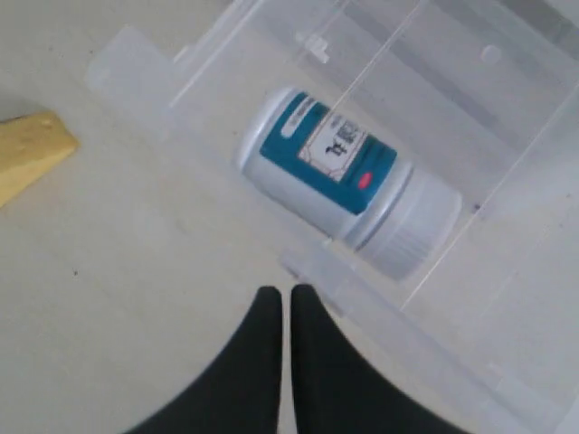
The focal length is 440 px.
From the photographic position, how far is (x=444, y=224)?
5.65 inches

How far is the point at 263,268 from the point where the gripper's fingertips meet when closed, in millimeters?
189

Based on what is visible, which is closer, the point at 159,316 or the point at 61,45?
the point at 159,316

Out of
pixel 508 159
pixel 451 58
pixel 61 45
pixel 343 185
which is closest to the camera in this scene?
pixel 343 185

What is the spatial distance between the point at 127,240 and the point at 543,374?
0.298 meters

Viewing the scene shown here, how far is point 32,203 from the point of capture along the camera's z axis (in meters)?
0.301

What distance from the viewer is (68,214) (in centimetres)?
30.2

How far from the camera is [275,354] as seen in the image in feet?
0.274

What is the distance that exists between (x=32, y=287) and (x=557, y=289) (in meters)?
0.360

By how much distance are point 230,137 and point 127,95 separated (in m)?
0.081

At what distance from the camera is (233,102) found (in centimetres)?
33.5

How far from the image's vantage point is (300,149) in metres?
0.141

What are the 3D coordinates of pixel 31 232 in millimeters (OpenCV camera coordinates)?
(-169, 23, 297)

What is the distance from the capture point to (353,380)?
7.3 cm

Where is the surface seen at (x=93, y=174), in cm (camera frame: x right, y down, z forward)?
(-13.5, -1.6, 31.1)

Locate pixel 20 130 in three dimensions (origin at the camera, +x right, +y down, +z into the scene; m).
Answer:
(-0.172, -0.043, 0.289)

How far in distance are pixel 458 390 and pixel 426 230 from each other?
0.208 m

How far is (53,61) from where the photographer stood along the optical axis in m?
0.327

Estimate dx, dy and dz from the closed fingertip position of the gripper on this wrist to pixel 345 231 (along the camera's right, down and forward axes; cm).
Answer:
(1.9, -2.1, 2.4)

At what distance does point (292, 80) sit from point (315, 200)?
0.732ft

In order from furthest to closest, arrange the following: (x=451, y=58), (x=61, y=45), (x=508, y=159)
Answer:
(x=61, y=45), (x=508, y=159), (x=451, y=58)

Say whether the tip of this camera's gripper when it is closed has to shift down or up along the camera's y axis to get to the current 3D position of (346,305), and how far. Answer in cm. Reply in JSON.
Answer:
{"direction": "down", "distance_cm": 4.2}

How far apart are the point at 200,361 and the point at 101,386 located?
61 millimetres

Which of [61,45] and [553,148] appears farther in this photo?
[61,45]

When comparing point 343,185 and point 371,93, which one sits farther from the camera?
point 371,93

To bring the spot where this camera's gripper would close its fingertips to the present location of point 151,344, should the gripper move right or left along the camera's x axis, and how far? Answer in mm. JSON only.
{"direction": "left", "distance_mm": 87}

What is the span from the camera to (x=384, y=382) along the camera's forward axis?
0.242 ft
